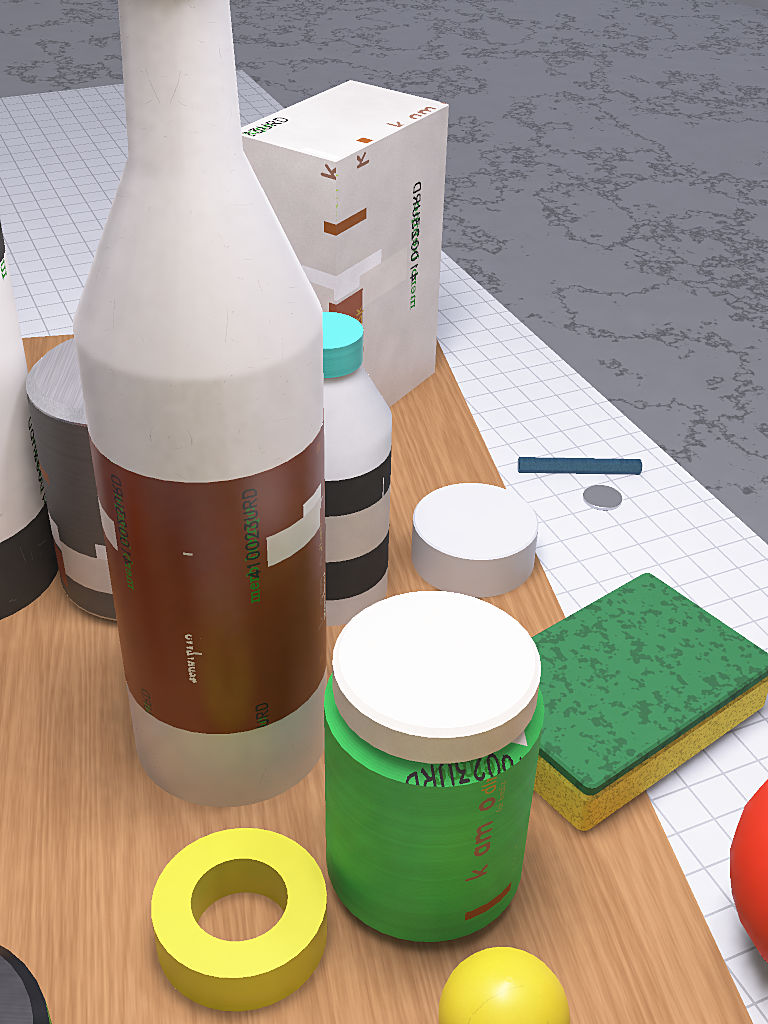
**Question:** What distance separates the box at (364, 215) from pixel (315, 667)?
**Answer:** Somewhere around 24.8 cm.

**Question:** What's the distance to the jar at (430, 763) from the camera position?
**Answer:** Roughly 35.8 cm.

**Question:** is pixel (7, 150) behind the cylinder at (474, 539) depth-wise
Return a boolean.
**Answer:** True

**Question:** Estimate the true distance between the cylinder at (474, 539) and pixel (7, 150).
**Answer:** Approximately 63.2 cm.

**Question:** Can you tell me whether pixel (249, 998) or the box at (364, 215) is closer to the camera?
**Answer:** Pixel (249, 998) is closest.

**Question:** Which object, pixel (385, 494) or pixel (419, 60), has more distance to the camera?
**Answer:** I'd go with pixel (419, 60).

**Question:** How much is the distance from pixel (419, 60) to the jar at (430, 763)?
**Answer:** About 316.0 cm, straight-line.

